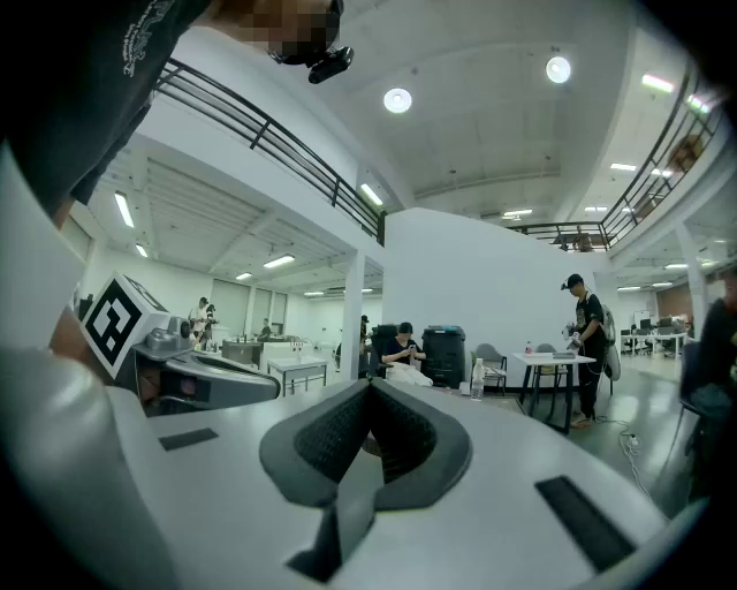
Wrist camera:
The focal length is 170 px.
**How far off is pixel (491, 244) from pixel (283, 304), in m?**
The distance separating pixel (283, 304) and pixel (491, 244) is roughly 6.01 meters.

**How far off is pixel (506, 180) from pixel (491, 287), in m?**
The distance separating pixel (491, 287) and pixel (506, 180) is roughly 5.12 meters.

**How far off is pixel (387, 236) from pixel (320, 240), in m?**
The distance separating pixel (320, 240) and pixel (387, 236) is roughly 1.52 meters.

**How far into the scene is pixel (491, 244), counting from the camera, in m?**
The picture puts pixel (491, 244) at a depth of 2.71 meters.

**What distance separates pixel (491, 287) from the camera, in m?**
Looking through the camera, pixel (491, 287) is about 2.61 meters away.

